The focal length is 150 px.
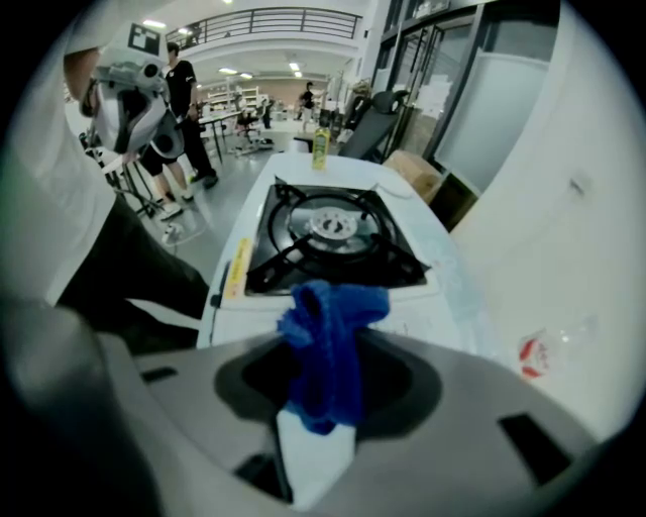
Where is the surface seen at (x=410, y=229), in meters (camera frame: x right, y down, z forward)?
(0.225, -0.065, 0.376)

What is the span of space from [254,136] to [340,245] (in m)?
4.447

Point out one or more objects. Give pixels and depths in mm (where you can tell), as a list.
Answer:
- yellow bottle (319, 149): 461 mm
- crumpled blue cloth (330, 339)

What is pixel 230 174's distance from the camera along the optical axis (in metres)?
1.832

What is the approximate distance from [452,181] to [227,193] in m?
2.524

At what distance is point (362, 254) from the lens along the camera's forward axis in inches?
7.18

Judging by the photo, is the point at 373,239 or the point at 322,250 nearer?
the point at 322,250

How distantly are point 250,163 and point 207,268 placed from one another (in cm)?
199.7

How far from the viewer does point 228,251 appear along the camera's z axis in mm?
254

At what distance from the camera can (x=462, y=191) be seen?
1172mm

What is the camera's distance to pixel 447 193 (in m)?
1.334

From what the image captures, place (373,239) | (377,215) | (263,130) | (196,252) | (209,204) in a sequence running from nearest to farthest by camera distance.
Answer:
(373,239), (377,215), (196,252), (209,204), (263,130)

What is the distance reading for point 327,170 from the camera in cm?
52.5

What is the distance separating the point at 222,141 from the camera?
2.723 metres

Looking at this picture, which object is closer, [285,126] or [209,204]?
[209,204]

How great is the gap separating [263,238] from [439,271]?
0.365 meters

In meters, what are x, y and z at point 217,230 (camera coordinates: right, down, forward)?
(-0.989, -0.208, 1.188)

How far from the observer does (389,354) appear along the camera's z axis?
0.219 feet
